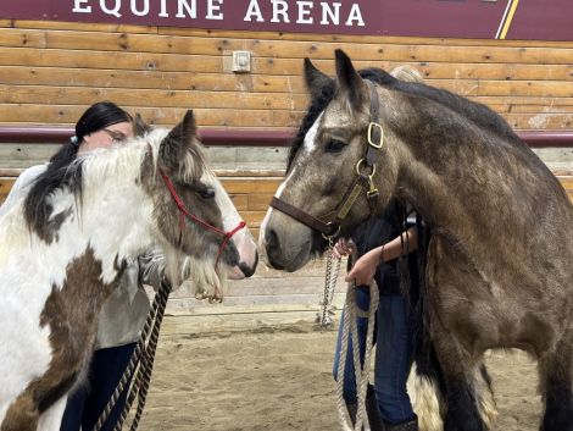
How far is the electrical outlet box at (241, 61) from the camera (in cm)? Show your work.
Opposite edges: (241, 50), (241, 72)
Actual size ≈ 19.7 cm
Apparent size = 72 - 50 = 22 px
Focal length ≈ 510 px
Distance from the camera = focal length × actual size / apparent size = 510 × 19.7 / 22 = 456.7 cm
